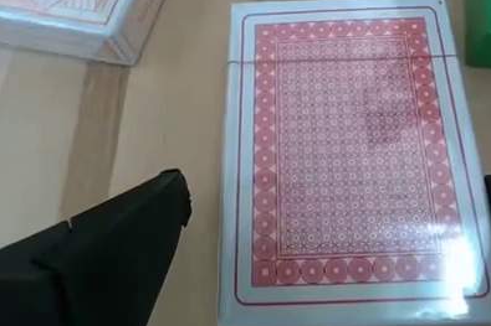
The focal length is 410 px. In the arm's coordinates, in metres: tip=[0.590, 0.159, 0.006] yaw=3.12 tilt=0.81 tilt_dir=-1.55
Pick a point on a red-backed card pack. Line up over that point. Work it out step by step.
Red-backed card pack: pixel (350, 158)
Going straight down, the gripper lands at: (336, 189)
Offset right in the image ≈ 0.004 m
Offset up in the image ≈ 0.008 m
Image right, in the arm's axes = (cos(yaw), sin(yaw)) = (cos(3.12), sin(3.12)) = (-1.000, 0.022)
Image up, in the arm's axes = (-sin(yaw), cos(yaw)) = (-0.022, -1.000)
Move = offset right × image right + offset up × image up = 0.004 × (-1.000, 0.022) + 0.008 × (-0.022, -1.000) = (-0.004, -0.008) m
Goal = tip + move = (0.590, 0.159) + (-0.004, -0.008) = (0.586, 0.151) m
Distance to move = √((-0.004)² + (-0.008)²) = 0.009 m
Lined up to begin with (within 0.02 m)? 0.009 < 0.02, so yes
